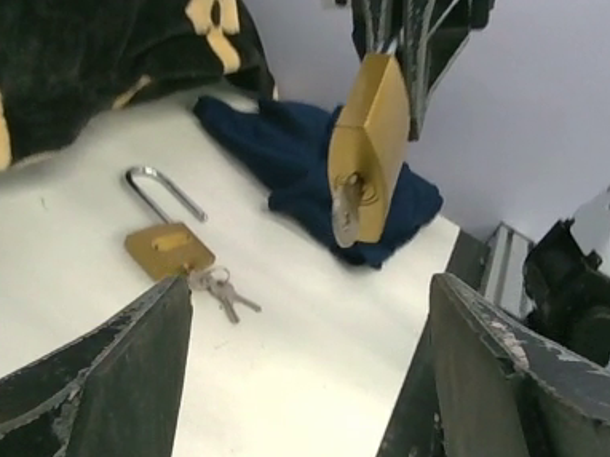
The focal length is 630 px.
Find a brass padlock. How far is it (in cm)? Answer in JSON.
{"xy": [368, 144], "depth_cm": 17.9}
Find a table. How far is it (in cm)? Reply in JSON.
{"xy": [21, 336], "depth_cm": 37.6}
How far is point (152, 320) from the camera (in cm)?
11.2
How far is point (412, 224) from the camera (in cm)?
65.3
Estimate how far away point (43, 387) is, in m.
0.08
